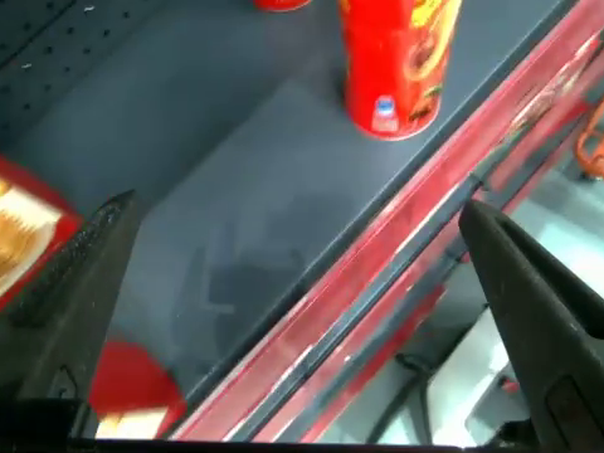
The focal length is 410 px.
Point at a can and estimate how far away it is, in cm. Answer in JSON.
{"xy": [398, 55], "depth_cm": 21.5}
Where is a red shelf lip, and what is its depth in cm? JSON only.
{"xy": [240, 391], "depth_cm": 27.1}
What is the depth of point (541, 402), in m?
0.088
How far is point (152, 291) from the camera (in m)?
0.290
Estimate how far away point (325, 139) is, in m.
0.305
